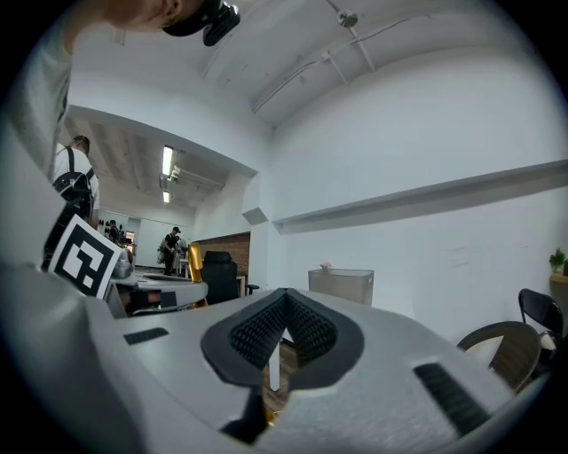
Query: Point (242, 195) to point (326, 224), how far? In metres, please.
Result: Roughly 1.76 m
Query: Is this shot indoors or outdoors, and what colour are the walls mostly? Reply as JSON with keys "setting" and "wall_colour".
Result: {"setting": "indoors", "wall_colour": "white"}
Query: How far does the camera sit from point (190, 223)? In metres, please.
Result: Roughly 5.49 m
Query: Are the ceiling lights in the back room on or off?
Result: They're on
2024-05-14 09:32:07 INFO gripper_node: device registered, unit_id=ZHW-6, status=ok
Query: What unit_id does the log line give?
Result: The unit_id in the log is ZHW-6.
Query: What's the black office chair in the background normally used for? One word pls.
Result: Sitting
Query: Tell me the distance between the camera and the spot seen at (342, 285). In metres, please.
Result: Roughly 0.62 m
